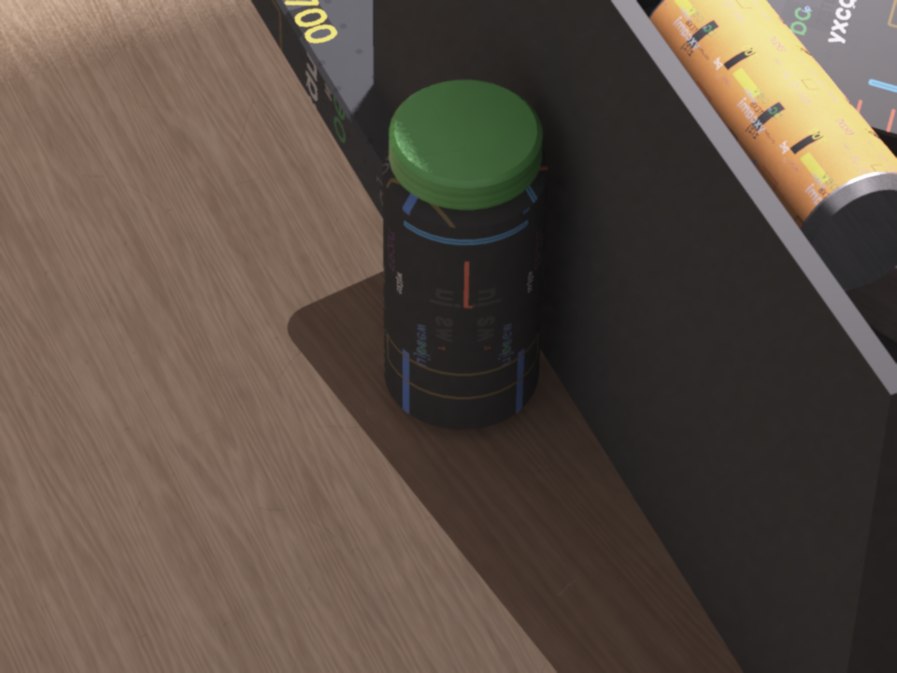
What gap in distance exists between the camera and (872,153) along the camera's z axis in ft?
4.034

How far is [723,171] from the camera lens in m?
1.133

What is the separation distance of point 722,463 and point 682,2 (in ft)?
0.611

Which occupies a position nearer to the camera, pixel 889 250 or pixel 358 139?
pixel 889 250

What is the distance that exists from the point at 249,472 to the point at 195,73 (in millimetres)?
415

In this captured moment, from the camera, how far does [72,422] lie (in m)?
2.511

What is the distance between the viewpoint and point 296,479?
2477 mm

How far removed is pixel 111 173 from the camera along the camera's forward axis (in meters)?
2.680

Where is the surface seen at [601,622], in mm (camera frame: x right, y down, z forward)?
(56, 105, 1279)

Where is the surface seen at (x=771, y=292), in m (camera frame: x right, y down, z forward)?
(0.105, -0.014, 1.127)

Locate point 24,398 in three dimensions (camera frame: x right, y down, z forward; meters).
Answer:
(-0.308, 0.045, 2.526)

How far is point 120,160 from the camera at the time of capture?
105.90 inches

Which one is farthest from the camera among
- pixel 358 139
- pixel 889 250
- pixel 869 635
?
pixel 358 139

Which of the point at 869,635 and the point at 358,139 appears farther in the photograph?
the point at 358,139

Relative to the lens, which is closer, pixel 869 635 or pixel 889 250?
pixel 869 635

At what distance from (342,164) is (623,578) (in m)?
1.422

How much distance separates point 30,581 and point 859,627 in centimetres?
133.5

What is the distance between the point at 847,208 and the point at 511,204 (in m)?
0.122

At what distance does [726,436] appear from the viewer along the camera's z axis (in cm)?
120.6

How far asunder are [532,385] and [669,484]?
8.7 cm

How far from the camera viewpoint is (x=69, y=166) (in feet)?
8.808

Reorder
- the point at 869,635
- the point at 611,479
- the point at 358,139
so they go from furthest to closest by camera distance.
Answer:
the point at 358,139 → the point at 611,479 → the point at 869,635

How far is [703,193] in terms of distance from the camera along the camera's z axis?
115.6cm
